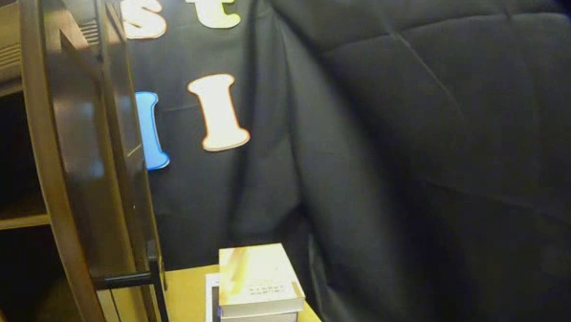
Quick check: how far is the spot at pixel (213, 102) from the spot at pixel (169, 156)? Report lengths in centimeters.
~27.3 cm.
Range to the spot at pixel (185, 156)? Report lengths in centimeters.
~102.2 cm.
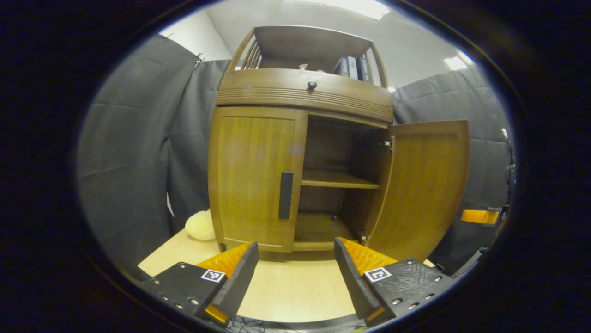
Quick check: how far is the spot at pixel (406, 181) from the spot at pixel (253, 65)? Report lengths in centimeters.
~83.1 cm.
Range to the spot at pixel (352, 213)? Report lengths in centimeters.
~61.8 cm.
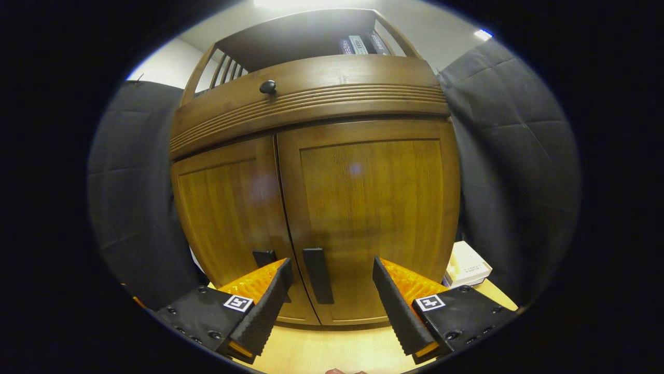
Quick check: how far is the spot at pixel (425, 100) from the spot at pixel (211, 98)? Report lengths in centimeters.
~38.7 cm.
Range to the spot at pixel (322, 194)? Report lengths in centimeters.
~23.7 cm.
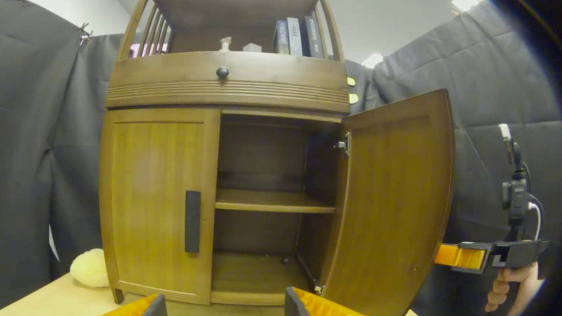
Quick check: how far is the spot at pixel (383, 196) from the spot at pixel (40, 233)? Report lengths in centimeters.
~127.1 cm.
Range to the spot at pixel (387, 306)? Report lengths in centimeters.
~26.2 cm.
